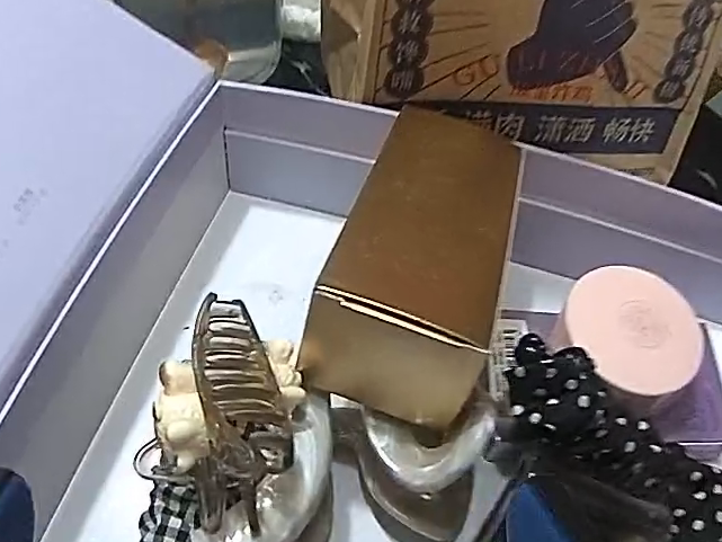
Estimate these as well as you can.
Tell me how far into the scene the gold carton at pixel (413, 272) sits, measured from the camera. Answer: Roughly 16.5 cm from the viewpoint.
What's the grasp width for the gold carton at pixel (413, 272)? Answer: It measures about 4.3 cm.
